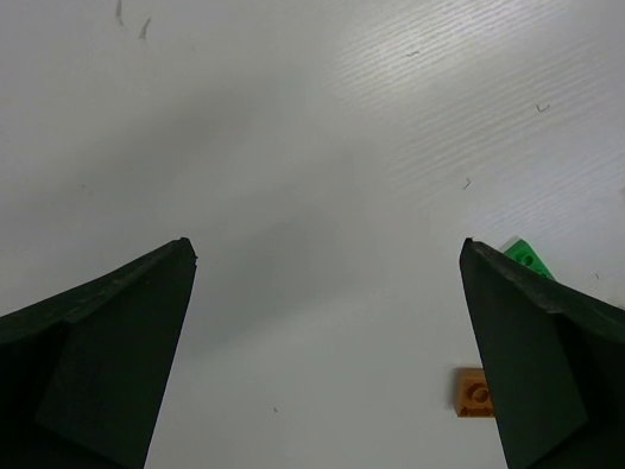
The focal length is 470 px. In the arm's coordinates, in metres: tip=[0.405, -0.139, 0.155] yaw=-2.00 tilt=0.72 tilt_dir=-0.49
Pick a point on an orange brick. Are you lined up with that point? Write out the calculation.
Orange brick: pixel (473, 393)
Spot straight below the gripper: (322, 187)
Error right in the picture ≈ 0.101 m
Error up in the picture ≈ -0.144 m
Picture right, in the arm's axes = (cos(yaw), sin(yaw)) = (cos(-2.00), sin(-2.00)) = (-0.416, -0.909)
Picture up, in the arm's axes = (-sin(yaw), cos(yaw)) = (0.909, -0.416)
Move = error right × picture right + error up × picture up = 0.101 × (-0.416, -0.909) + (-0.144) × (0.909, -0.416) = (-0.173, -0.032) m
Goal = tip + move = (0.405, -0.139) + (-0.173, -0.032) = (0.232, -0.171) m
Distance to move = √((-0.173)² + (-0.032)²) = 0.176 m
Lined up (within 0.02 m)? 0.176 ≥ 0.02, so no
